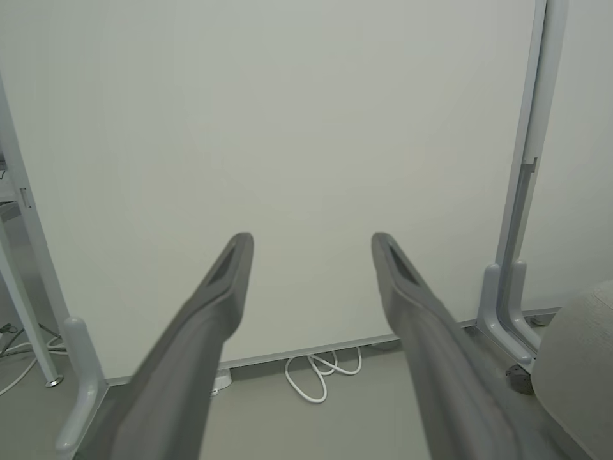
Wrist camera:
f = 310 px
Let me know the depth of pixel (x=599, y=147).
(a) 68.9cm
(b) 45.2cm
a

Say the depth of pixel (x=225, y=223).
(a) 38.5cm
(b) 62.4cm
b

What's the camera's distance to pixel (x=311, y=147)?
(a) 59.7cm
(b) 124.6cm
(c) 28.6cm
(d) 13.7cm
a

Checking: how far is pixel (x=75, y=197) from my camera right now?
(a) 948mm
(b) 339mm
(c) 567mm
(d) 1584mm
c

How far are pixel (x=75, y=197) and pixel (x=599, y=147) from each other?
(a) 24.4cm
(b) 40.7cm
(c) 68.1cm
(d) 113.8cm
d

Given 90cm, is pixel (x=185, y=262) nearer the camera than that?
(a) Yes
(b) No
a

